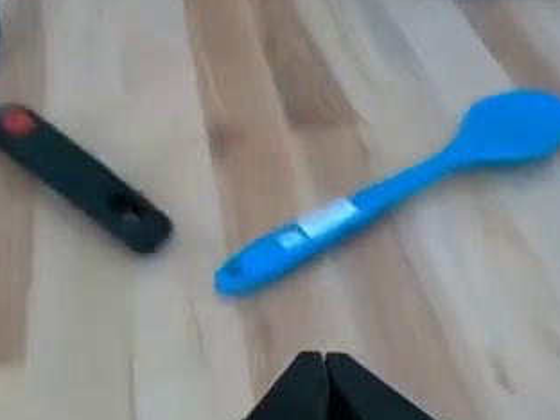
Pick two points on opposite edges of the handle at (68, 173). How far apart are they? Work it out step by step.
Physical size ≈ 2.3 cm
Endpoints: (56, 191), (85, 152)
Size in pixels = √((85 - 56)² + (191 - 152)²) = 49 px
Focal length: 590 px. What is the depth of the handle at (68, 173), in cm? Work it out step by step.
Distance = focal length × physical size / size in pixels = 590 × 2.3 / 49 = 27.7 cm
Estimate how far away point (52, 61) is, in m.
0.35
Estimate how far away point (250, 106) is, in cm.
32.3
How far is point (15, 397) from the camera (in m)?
0.22
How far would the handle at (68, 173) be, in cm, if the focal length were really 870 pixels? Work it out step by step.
Distance = focal length × physical size / size in pixels = 870 × 2.3 / 49 = 40.8 cm
